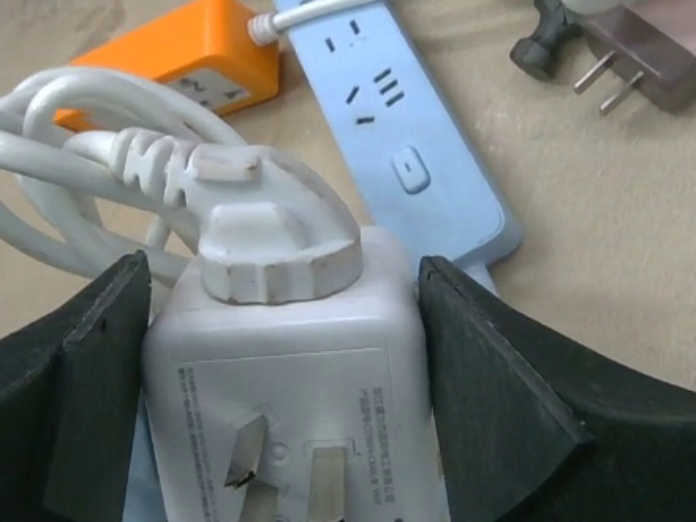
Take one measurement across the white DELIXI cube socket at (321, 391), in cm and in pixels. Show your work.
Actual size ≈ 5.1 cm
Edge pixels: (148, 412), (428, 379)
Apparent size = √((428 - 148)² + (412 - 379)²) = 282 px
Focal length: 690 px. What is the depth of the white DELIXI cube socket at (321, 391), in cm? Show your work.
Depth = focal length · actual size / apparent size = 690 · 5.1 / 282 = 12.5 cm
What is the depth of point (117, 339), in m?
0.119
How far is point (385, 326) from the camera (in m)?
0.119
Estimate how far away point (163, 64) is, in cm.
30.6
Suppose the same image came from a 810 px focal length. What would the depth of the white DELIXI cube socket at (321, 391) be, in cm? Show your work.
Depth = focal length · actual size / apparent size = 810 · 5.1 / 282 = 14.6 cm
